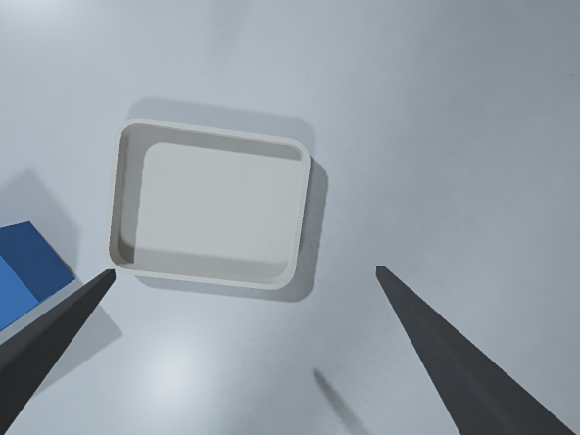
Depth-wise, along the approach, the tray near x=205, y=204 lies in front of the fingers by 11.6 centimetres.
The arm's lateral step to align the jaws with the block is 15.5 centimetres to the left.
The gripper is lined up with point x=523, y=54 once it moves 20.7 centimetres to the right and 10.2 centimetres up.
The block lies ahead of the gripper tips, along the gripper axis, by 5.8 centimetres.
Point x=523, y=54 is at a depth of 26.5 centimetres.
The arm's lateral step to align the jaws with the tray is 3.7 centimetres to the left.
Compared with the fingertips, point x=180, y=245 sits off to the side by 5.6 centimetres to the left.
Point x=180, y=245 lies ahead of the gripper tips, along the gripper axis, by 10.9 centimetres.
